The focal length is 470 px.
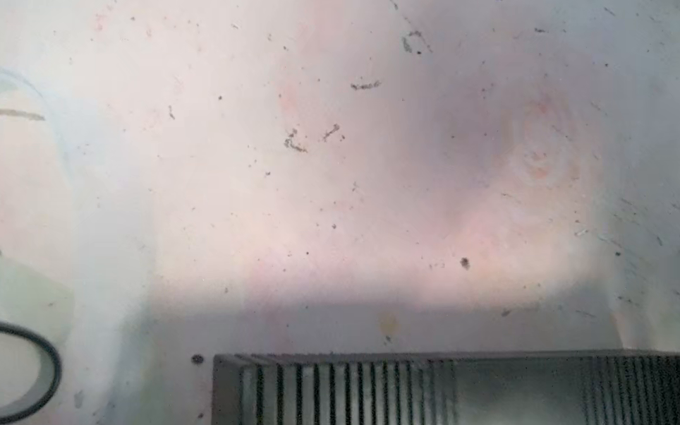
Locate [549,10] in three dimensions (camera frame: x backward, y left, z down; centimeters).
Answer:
(-18.7, -7.8, -7.1)

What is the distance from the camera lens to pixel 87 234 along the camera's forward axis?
10.6cm

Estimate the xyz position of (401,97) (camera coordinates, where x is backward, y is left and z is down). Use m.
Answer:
(-0.151, -0.018, -0.033)

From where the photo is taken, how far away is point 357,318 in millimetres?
130

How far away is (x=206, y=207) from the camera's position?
119 mm

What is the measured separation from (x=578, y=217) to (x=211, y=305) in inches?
5.08

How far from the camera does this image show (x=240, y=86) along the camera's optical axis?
12.9 cm

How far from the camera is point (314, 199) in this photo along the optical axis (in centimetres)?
13.2

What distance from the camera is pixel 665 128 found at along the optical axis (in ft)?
0.661

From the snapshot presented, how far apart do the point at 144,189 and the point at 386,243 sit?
0.068 m

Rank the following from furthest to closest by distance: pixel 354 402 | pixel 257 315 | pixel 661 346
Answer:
pixel 661 346, pixel 257 315, pixel 354 402

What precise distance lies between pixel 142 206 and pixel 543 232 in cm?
12.6

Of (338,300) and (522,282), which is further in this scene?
(522,282)

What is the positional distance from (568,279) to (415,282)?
59mm

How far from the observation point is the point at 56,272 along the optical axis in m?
0.102

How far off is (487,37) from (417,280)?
0.087 metres

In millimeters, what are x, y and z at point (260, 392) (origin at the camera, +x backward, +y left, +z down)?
(-90, 16, 33)

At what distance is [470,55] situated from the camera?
16.6 centimetres

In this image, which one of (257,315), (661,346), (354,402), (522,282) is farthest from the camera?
(661,346)

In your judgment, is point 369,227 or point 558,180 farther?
point 558,180

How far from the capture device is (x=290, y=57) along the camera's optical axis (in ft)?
0.451

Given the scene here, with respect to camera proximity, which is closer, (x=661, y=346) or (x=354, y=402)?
(x=354, y=402)

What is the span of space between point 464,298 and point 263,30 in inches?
3.72
